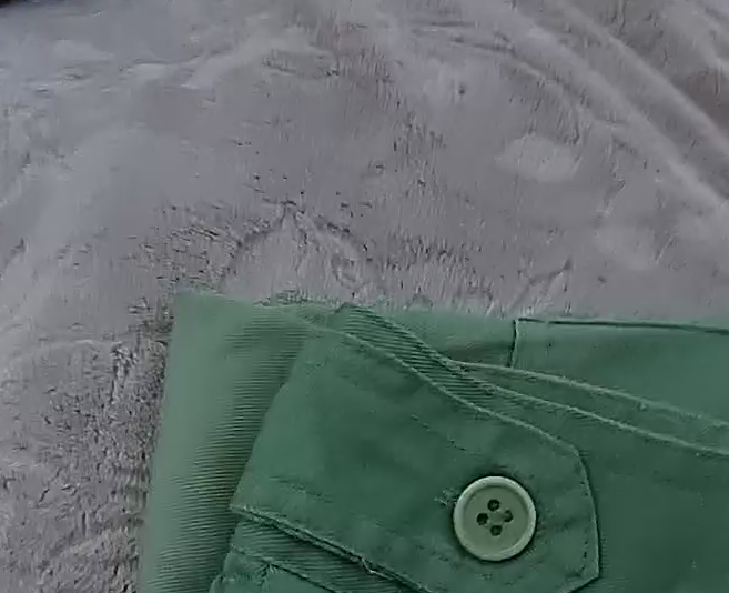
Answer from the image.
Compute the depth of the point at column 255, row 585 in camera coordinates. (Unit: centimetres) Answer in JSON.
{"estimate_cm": 10.4}
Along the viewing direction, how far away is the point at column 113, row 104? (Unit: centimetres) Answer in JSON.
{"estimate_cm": 18.6}
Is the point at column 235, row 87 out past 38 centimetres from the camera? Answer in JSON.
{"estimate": false}
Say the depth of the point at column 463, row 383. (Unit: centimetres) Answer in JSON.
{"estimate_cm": 12.7}
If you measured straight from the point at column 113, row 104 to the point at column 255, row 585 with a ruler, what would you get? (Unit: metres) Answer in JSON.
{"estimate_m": 0.143}
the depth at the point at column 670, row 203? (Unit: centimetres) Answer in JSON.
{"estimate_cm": 20.1}
